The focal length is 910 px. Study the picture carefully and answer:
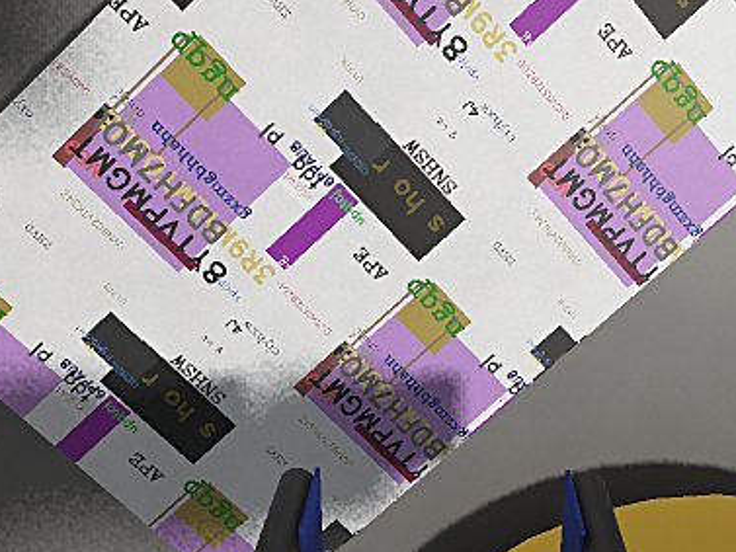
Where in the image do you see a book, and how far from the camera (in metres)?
(344, 178), 0.216 metres

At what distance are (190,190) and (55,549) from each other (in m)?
0.115

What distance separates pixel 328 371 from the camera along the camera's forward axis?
228 mm

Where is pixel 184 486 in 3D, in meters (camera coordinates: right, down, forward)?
(-0.046, 0.054, 0.235)

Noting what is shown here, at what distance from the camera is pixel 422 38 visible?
209mm

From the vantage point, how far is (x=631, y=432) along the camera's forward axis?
0.824 feet

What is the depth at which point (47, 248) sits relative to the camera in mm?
221

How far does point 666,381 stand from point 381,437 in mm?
82

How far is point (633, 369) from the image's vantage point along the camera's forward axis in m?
0.247

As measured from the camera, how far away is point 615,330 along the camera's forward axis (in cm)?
24.4

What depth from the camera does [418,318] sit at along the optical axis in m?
0.224

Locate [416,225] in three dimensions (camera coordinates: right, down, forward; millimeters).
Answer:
(12, -12, 219)

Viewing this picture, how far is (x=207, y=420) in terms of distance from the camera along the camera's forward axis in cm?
23.1

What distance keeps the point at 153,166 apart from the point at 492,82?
0.264 feet
